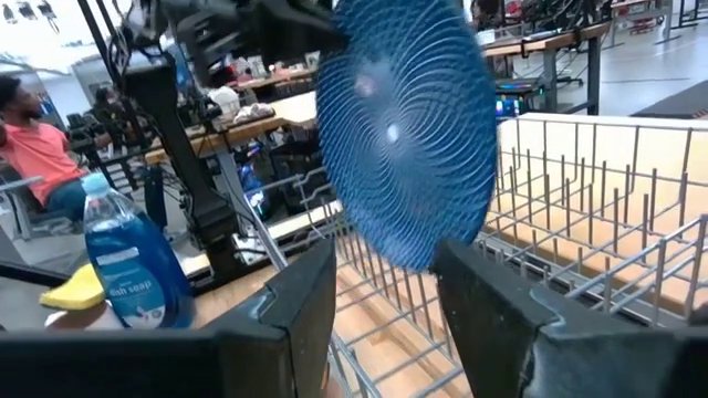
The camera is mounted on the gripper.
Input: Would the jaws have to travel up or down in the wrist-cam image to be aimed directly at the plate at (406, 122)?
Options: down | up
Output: up
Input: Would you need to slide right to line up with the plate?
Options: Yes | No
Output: Yes
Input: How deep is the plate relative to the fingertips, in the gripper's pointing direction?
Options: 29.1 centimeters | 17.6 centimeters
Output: 17.6 centimeters
